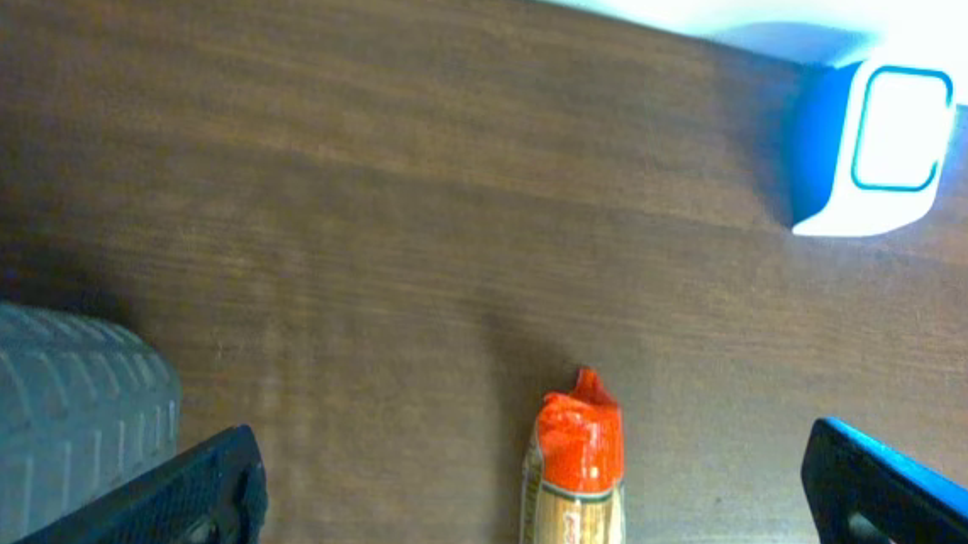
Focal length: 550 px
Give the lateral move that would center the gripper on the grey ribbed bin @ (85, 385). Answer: Left: 192 mm.
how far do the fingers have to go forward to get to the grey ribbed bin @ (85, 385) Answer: Roughly 113 mm.
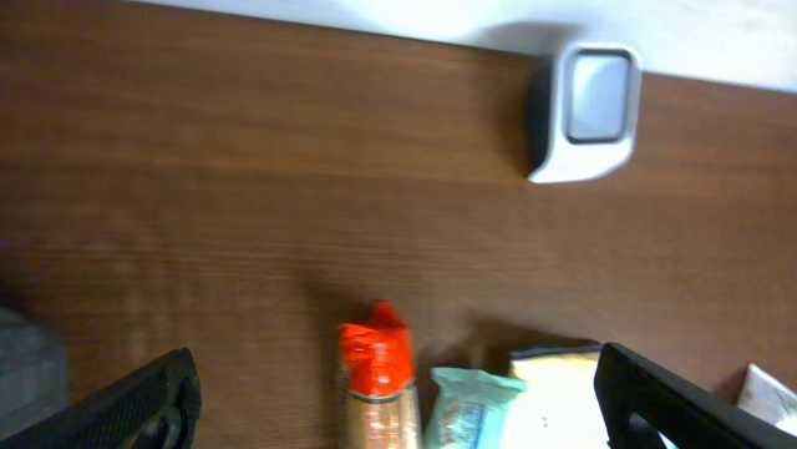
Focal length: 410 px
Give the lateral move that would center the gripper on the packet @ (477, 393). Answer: Right: 70 mm.
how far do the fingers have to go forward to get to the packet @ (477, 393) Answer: Roughly 188 mm.
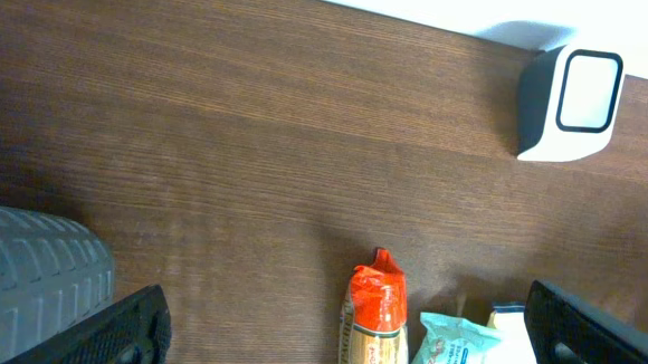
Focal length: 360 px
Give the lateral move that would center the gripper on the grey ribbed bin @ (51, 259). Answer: Left: 192 mm.
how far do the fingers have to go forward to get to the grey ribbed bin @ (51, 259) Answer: Roughly 112 mm.
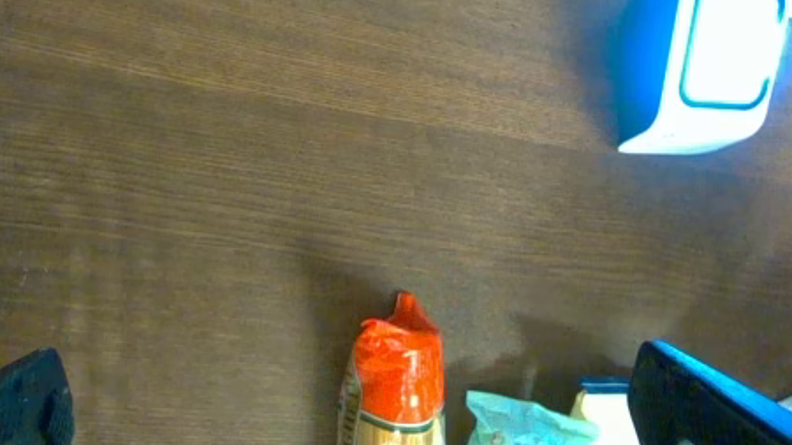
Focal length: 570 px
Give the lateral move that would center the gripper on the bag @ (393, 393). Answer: Right: 23 mm.
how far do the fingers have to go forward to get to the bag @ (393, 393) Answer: Roughly 172 mm.
